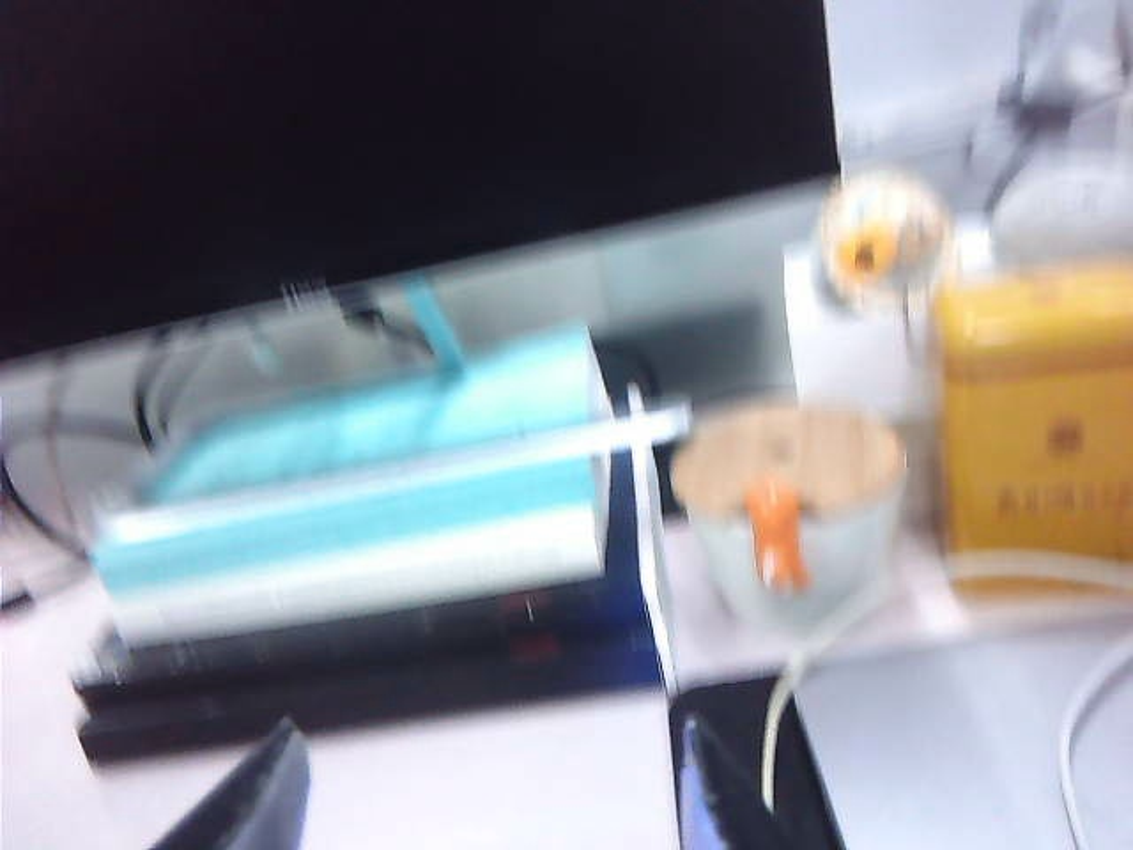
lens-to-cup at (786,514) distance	32.8 cm
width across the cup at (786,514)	9.3 cm
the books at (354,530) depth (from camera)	39.4 cm
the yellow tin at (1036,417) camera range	33.2 cm
